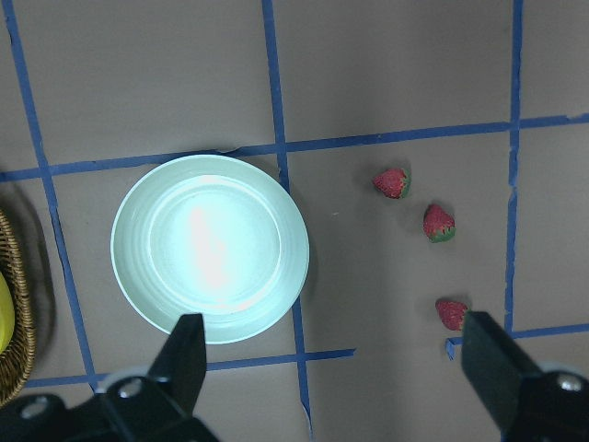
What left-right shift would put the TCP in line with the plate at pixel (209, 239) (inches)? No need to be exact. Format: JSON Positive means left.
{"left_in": 5}
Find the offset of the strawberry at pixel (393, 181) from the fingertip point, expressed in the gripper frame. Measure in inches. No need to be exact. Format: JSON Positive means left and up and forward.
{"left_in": -3, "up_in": 1, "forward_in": 11}
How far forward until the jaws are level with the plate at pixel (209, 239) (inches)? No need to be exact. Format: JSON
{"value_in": 11}
